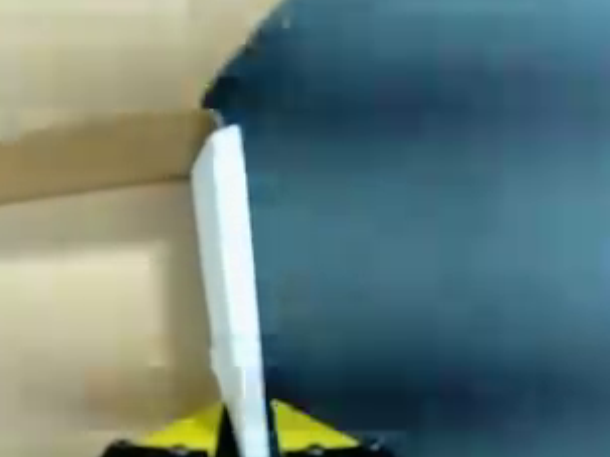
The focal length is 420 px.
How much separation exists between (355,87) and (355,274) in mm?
54

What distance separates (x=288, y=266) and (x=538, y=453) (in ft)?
0.375

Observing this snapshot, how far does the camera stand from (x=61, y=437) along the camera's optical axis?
0.100 metres

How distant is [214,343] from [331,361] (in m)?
0.032

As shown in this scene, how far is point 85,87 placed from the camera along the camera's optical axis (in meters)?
0.109

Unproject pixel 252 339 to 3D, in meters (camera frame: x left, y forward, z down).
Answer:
(0.010, 0.080, 0.022)

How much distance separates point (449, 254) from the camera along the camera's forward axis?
0.387 ft

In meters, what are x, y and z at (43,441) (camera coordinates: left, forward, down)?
(0.078, 0.098, 0.066)

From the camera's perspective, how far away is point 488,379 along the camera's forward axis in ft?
0.385

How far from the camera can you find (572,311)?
0.123 meters

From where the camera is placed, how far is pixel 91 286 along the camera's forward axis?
101 millimetres

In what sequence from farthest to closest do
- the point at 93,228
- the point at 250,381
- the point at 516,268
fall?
the point at 516,268, the point at 93,228, the point at 250,381

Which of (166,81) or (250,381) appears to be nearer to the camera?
(250,381)

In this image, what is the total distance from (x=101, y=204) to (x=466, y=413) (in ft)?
0.403

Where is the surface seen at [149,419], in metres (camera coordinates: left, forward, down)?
(0.043, 0.105, 0.055)

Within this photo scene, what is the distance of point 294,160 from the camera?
11.4 centimetres

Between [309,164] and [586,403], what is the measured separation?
0.134 metres

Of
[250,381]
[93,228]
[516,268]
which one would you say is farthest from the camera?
[516,268]

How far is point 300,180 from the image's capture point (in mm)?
114

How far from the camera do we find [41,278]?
0.099 meters

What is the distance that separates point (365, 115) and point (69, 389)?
117 mm

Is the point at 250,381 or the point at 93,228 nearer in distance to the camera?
the point at 250,381
